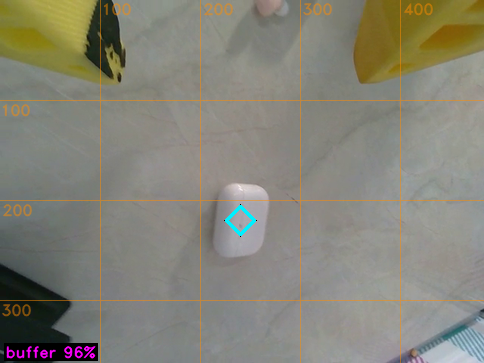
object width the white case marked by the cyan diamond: 43 millimetres
